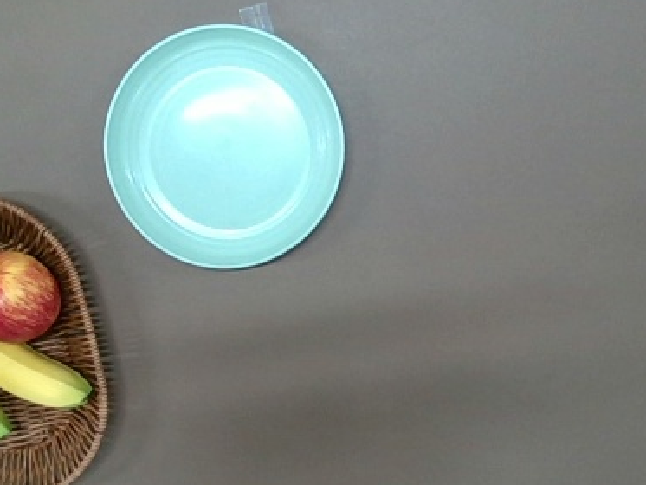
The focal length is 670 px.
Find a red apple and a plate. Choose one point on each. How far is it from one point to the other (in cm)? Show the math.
Red apple: at (7, 302), depth ≈ 52.6 cm
Plate: at (222, 123), depth ≈ 56.4 cm
Gap across the image ≈ 22.1 cm
Depth gap = 56.4 − 52.6 = 3.8 cm
Distance = √(gap across the image² + depth gap²) = √(22.1² + 3.8²) = 22.4 cm
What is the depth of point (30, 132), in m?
0.58
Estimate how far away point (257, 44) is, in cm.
54.5
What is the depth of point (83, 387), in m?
0.57
